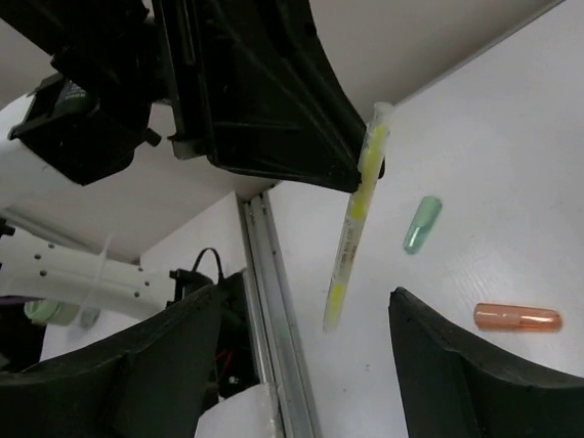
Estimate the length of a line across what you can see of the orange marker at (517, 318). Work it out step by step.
Real size ≈ 2.6 cm
Endpoints: (517, 331), (518, 306)
Size in the image = √((518 − 517)² + (331 − 306)²) = 25 px
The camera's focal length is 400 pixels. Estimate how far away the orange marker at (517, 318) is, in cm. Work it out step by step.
Depth = focal length × real size / size in the image = 400 × 2.6 / 25 = 41.6 cm
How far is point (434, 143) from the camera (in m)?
0.611
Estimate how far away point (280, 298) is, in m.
0.633
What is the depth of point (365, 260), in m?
0.581
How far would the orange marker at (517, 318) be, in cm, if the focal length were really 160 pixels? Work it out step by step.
Depth = focal length × real size / size in the image = 160 × 2.6 / 25 = 16.6 cm
